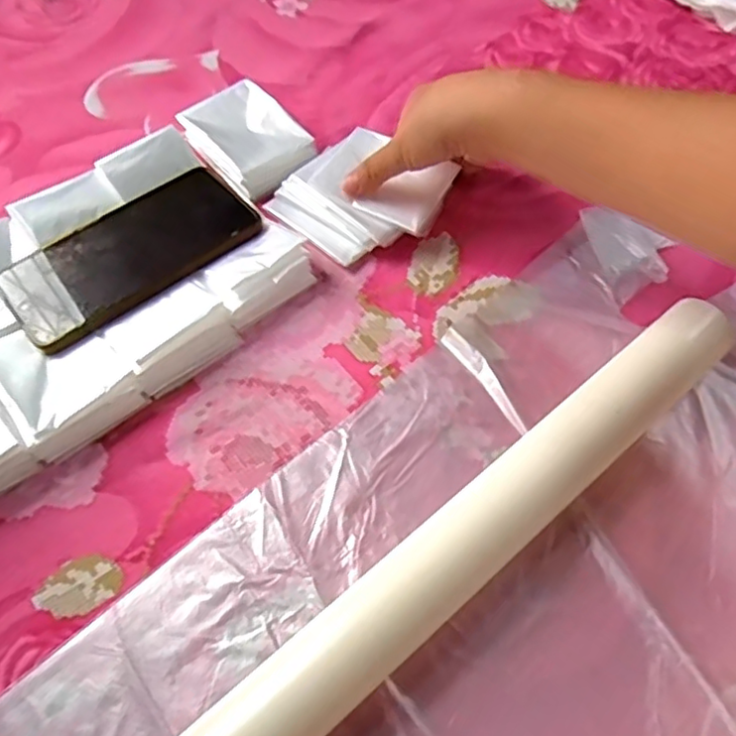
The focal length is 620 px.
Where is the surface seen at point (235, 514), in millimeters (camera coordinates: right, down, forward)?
(-71, 79, 335)

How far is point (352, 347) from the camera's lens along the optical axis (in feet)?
1.273

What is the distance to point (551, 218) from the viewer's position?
42.3 centimetres

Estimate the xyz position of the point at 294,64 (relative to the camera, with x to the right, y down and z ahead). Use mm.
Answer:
(-63, -257, 527)

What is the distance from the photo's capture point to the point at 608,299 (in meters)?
0.397

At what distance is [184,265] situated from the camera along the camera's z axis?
40.7 centimetres

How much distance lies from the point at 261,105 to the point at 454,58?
0.576ft

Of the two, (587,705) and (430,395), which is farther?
(430,395)

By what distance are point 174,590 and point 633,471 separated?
0.252 meters

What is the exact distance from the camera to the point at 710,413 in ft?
1.168

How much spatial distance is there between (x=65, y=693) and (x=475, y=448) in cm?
23.7

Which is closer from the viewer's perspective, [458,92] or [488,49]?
[458,92]

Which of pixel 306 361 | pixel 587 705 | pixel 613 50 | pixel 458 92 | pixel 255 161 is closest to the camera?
pixel 587 705

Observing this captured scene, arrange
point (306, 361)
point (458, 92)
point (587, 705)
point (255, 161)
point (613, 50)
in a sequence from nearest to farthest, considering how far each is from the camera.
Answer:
point (587, 705), point (458, 92), point (306, 361), point (255, 161), point (613, 50)

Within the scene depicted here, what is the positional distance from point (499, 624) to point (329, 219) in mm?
270

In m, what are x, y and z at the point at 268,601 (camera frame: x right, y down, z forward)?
(-0.050, 0.117, 0.312)

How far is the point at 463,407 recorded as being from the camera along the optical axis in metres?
0.365

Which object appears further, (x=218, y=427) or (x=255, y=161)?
(x=255, y=161)

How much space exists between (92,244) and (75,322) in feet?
0.200

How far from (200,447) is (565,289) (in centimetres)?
24.8

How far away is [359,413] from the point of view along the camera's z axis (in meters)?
0.363

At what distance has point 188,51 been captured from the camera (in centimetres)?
53.8

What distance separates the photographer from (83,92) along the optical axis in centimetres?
52.2
